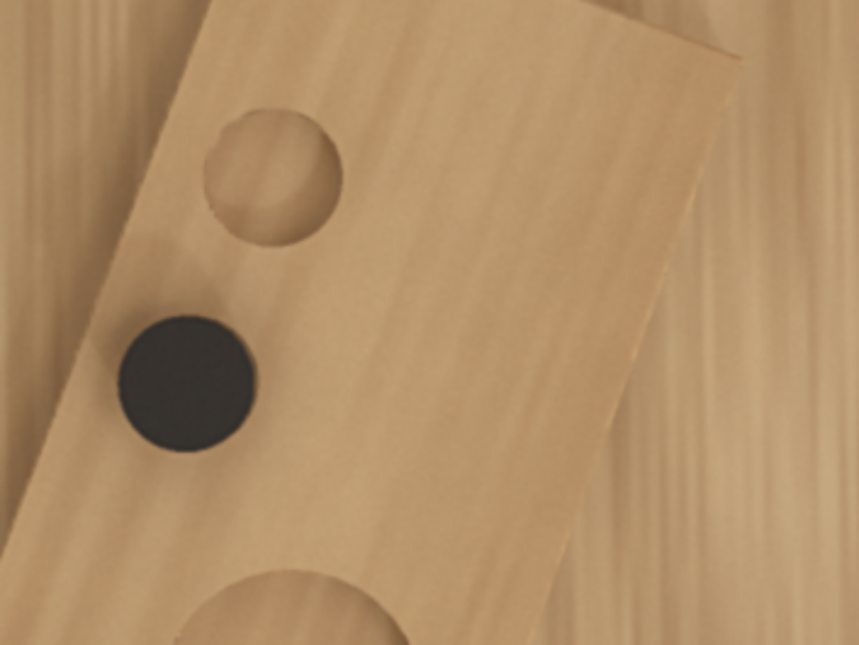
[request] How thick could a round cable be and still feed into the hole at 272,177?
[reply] 17 mm.
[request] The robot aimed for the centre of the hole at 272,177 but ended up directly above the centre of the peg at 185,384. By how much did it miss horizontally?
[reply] 27 mm.
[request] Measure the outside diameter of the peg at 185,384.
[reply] 16 mm.
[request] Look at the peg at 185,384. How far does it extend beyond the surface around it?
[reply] 9 mm.
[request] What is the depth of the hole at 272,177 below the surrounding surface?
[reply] 4 mm.
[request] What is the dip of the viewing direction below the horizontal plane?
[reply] 89 degrees.
